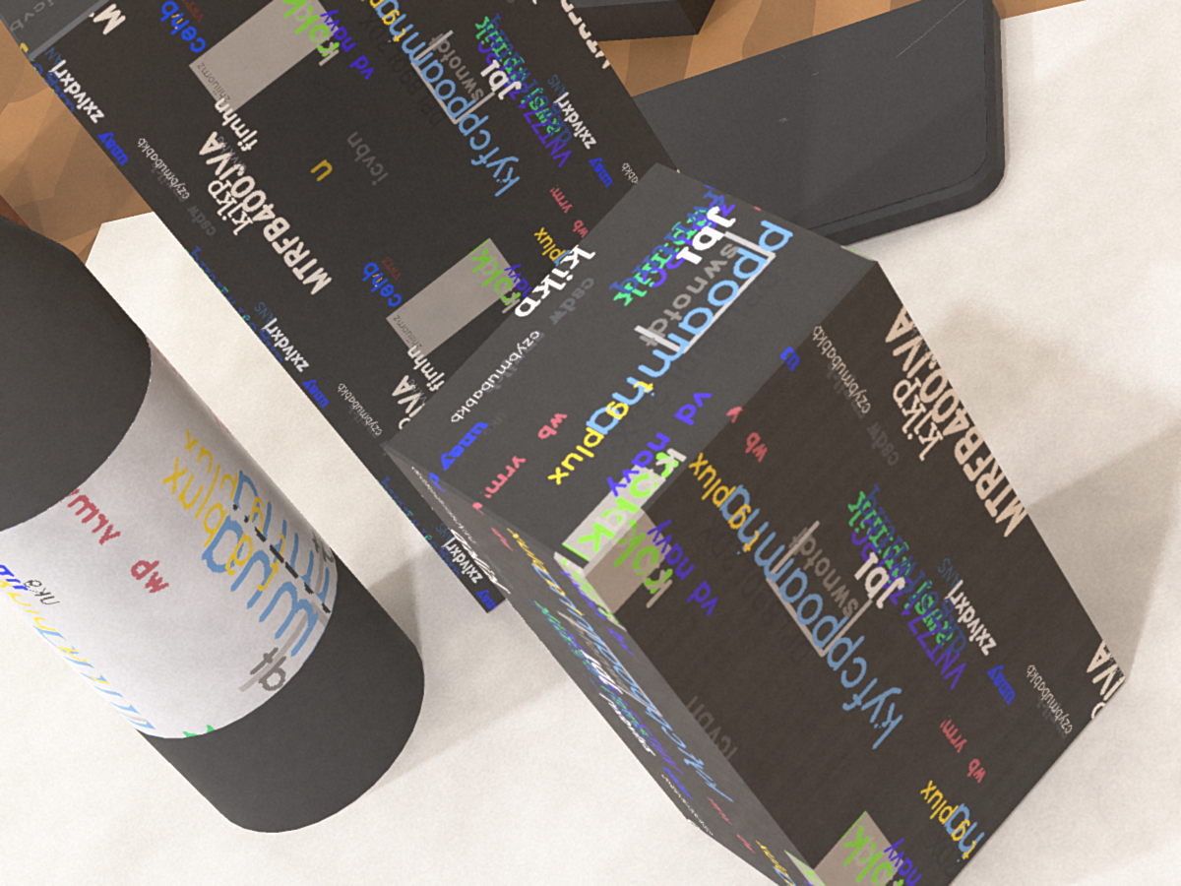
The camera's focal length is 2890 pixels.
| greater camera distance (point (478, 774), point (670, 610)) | Point (478, 774) |
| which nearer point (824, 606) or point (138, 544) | Point (824, 606) |
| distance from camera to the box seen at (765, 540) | 499 mm |
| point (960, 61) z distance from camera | 707 mm |
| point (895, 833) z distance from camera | 548 mm |
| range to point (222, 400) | 774 mm |
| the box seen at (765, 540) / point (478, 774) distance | 164 mm |
